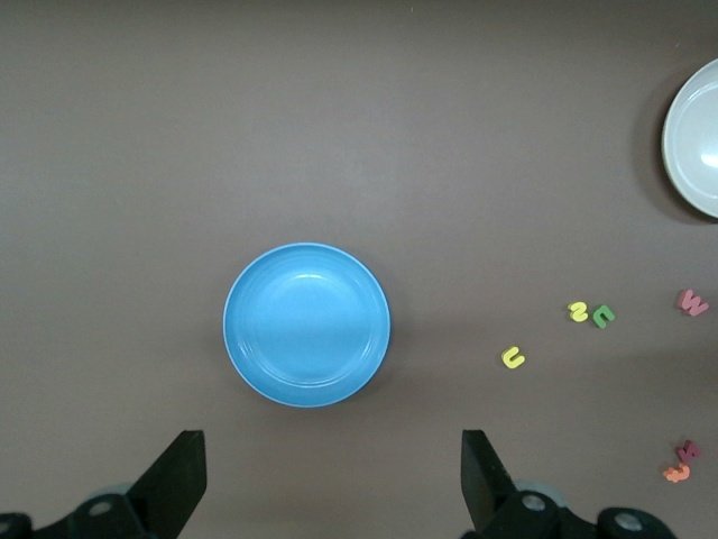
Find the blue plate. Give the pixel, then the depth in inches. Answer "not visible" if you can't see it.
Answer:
x=305, y=325, 20.9 inches
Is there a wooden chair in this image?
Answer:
No.
